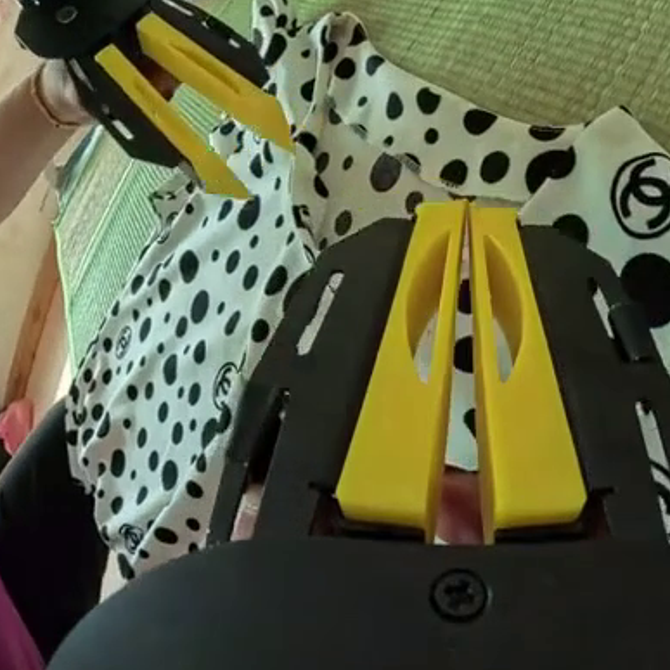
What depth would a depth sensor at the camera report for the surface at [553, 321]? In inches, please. 3.1
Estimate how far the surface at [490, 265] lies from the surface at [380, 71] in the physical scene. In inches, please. 8.9
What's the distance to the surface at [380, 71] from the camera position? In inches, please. 10.6
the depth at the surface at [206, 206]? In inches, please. 16.0
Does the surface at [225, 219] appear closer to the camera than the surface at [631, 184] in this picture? no
